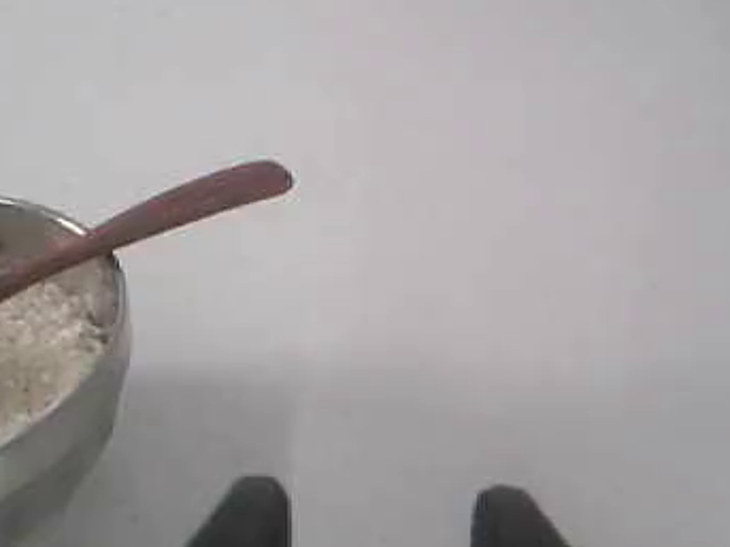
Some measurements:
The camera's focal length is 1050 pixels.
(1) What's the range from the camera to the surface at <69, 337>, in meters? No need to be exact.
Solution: About 0.34 m.
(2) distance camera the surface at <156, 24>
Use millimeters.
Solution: About 681 mm.
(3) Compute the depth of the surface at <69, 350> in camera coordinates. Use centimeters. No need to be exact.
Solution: About 34 cm.
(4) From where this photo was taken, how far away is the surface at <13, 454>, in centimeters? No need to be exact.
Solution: About 28 cm.
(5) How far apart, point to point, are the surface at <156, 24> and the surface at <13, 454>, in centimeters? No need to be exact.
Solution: About 46 cm.
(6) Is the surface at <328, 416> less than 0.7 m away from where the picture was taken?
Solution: Yes.
